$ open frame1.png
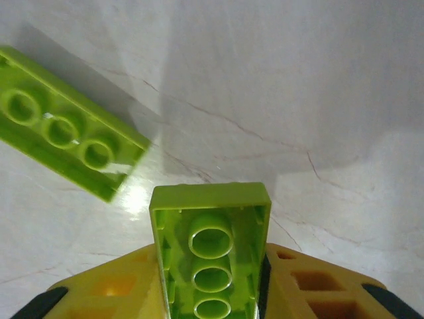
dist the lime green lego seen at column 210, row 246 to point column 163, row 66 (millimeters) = 71
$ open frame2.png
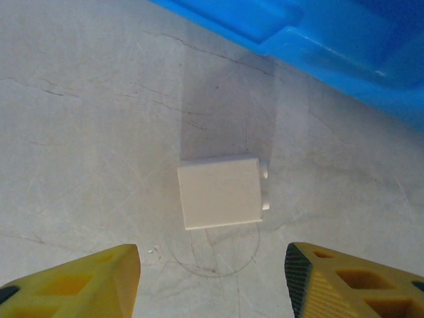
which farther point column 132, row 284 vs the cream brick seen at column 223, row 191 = cream brick seen at column 223, row 191
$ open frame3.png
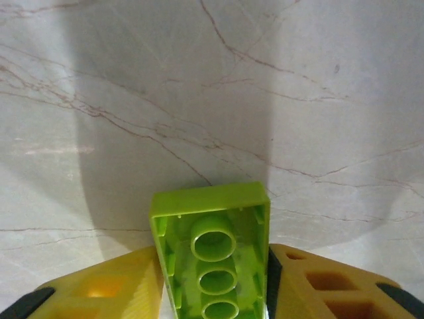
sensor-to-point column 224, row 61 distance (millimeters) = 64
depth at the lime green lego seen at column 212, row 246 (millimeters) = 79
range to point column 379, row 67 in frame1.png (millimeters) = 106
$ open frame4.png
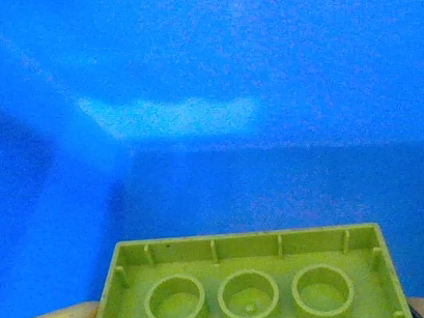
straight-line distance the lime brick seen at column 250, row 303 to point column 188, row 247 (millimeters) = 19
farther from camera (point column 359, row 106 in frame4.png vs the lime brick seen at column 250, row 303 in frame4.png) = point column 359, row 106 in frame4.png
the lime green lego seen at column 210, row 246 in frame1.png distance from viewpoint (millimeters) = 80
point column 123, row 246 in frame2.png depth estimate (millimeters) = 87
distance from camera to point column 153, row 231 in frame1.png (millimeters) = 73
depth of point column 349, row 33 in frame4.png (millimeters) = 101
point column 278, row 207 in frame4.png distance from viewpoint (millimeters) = 155
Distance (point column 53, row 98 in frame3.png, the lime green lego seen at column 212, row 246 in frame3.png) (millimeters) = 59
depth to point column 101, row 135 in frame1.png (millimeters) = 105
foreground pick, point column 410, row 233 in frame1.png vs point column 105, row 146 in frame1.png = point column 105, row 146 in frame1.png
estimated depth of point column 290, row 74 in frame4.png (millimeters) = 119
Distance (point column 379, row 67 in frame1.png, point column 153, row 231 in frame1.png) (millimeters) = 109
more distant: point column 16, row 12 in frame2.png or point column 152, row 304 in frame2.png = point column 152, row 304 in frame2.png
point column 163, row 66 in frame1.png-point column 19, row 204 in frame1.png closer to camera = point column 163, row 66 in frame1.png
